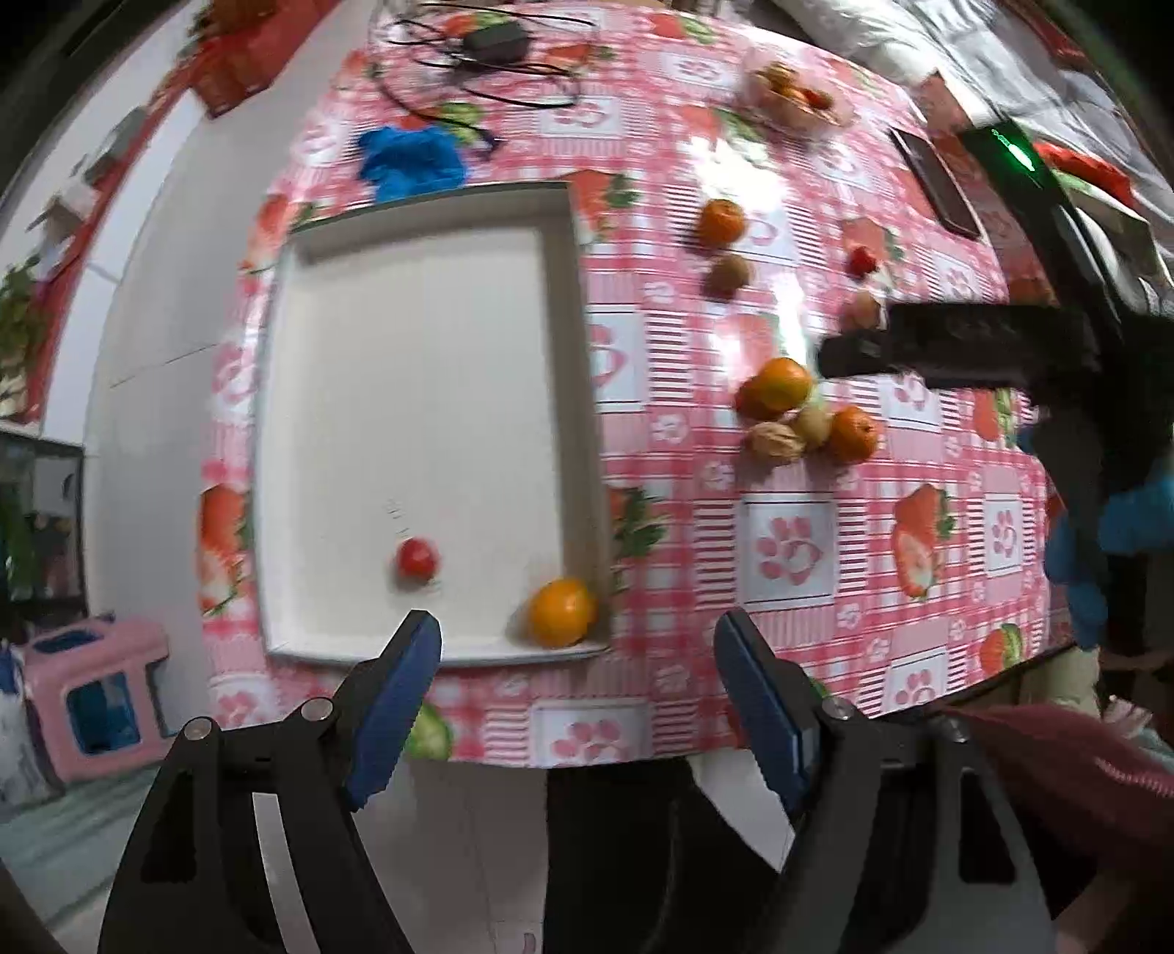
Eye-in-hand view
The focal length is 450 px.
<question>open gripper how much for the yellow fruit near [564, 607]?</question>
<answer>approx. 3.9 cm</answer>
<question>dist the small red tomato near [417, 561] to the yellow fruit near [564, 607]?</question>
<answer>approx. 8.2 cm</answer>
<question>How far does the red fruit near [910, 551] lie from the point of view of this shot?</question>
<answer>approx. 26.1 cm</answer>
